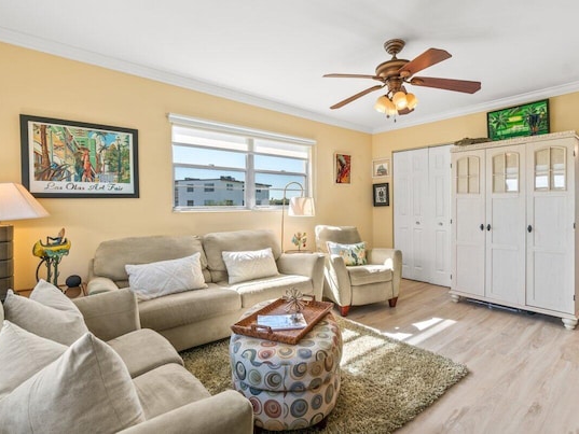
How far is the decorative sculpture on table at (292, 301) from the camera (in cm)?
221.3
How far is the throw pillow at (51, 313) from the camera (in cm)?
133.2
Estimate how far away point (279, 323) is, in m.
1.936
